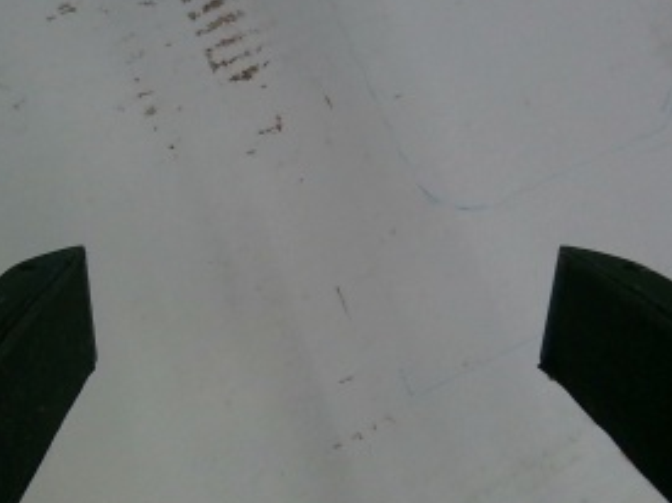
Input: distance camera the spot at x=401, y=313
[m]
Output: It's 0.279 metres away.
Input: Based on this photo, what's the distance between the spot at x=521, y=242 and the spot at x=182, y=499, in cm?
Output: Approximately 21.6 centimetres.
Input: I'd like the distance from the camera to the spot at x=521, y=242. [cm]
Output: Its depth is about 29.8 centimetres.
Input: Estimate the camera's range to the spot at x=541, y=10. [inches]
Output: The spot at x=541, y=10 sits about 12.8 inches away.
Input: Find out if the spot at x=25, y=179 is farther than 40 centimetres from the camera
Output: No
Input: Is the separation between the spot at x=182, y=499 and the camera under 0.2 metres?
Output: No
